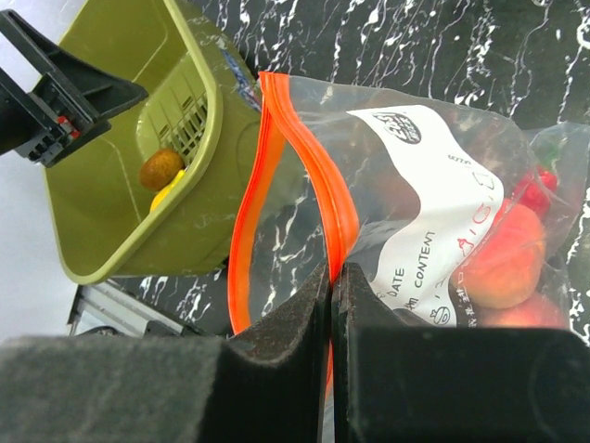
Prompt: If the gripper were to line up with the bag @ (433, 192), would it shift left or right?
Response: right

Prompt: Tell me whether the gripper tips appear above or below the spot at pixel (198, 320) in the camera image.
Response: above

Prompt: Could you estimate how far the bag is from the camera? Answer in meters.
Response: 0.172 m

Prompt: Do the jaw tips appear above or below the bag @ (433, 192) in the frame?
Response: below

